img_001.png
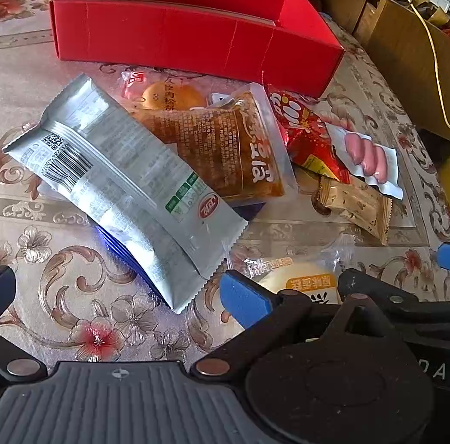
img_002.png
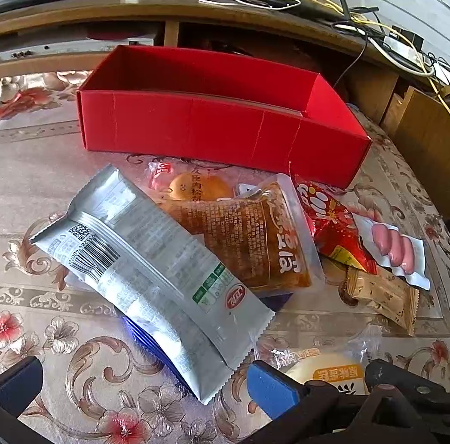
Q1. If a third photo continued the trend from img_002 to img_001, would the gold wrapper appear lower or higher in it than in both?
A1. higher

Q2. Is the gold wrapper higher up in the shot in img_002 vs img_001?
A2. no

